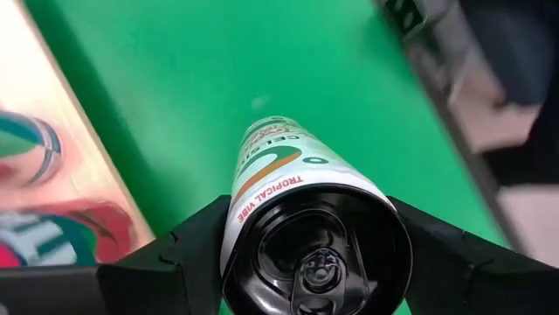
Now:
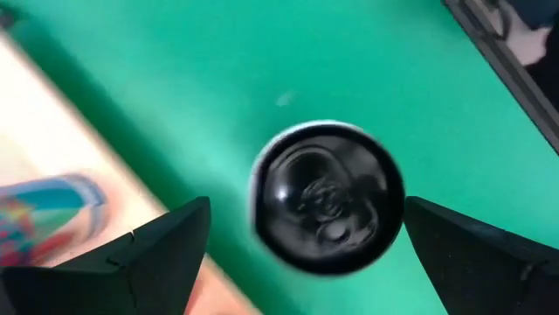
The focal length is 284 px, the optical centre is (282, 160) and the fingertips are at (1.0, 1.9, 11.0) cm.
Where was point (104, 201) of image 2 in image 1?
[58, 150]
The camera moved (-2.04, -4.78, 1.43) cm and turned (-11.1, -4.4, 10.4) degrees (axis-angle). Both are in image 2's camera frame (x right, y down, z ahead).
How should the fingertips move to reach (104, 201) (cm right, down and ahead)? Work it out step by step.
In image 1: (58, 150)
Lens distortion: small
Without the rotation = (58, 150) rotated by (11.1, 4.4, -10.4) degrees = (86, 134)
Shift in y = 134 - 201 = -67 px
Pixels from centre = 134 - 160 = -26 px
Depth = (focal length × move down - pixels from centre × move ahead) / shift = (284 × (-4.78) - (-26) × 1.43) / (-67) = (-1357.52 - (-37.18)) / (-67) = -1320.34 / (-67) = 19.7 cm
Right of the camera ≈ -12.5 cm
Down from the camera ≈ 2.9 cm
From the fingertips = (right, down, depth) - fingertips = (-12.5, 2.9, 19.7) - (1.0, 1.9, 11.0) = (-13.5, 1.0, 8.7) cm
Would closing now pinch that exact spot? no
